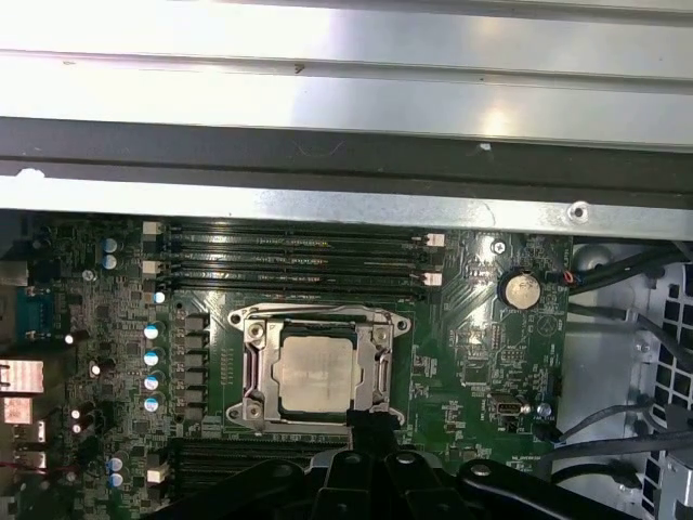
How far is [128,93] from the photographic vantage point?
0.259 meters

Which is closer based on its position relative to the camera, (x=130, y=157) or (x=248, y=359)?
(x=130, y=157)

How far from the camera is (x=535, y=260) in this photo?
24.7cm

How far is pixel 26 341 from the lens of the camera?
0.767 ft

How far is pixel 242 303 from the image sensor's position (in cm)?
24.4

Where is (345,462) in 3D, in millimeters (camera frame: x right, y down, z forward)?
(0, 51, 111)

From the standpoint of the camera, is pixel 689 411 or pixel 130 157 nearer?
pixel 130 157

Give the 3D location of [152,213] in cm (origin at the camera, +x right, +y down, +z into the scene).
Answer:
(-4.1, -1.1, 9.1)

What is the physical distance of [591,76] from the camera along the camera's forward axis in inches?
10.28

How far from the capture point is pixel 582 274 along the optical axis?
0.853ft

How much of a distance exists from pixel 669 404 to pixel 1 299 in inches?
14.74

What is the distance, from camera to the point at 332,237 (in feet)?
0.792

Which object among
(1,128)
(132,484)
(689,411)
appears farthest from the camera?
(132,484)

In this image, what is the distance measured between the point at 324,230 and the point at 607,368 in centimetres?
20.0

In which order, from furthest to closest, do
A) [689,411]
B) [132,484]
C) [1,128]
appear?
[132,484] > [689,411] > [1,128]

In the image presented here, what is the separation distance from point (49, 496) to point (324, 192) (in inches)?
10.70

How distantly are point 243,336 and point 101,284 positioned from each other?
8.6cm

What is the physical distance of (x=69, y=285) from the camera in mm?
241

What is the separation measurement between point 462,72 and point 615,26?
0.096 meters

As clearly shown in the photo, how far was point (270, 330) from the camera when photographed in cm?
24.0

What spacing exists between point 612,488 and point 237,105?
34.2 centimetres

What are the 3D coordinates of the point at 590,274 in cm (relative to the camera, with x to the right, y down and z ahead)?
(14.8, 0.6, 25.8)

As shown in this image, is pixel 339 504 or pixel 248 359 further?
pixel 248 359
